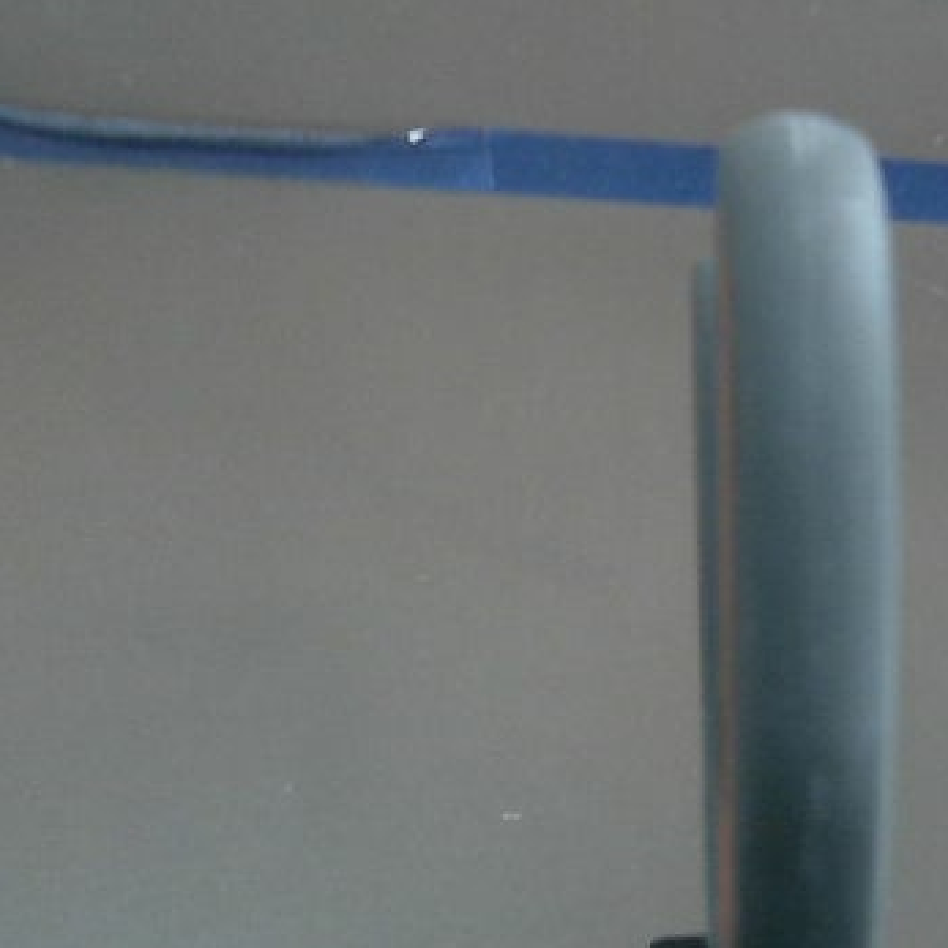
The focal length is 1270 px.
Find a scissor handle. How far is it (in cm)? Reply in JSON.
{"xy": [796, 296], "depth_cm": 9.0}
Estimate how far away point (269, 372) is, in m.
0.209
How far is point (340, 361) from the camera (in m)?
0.210
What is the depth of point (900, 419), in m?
0.222
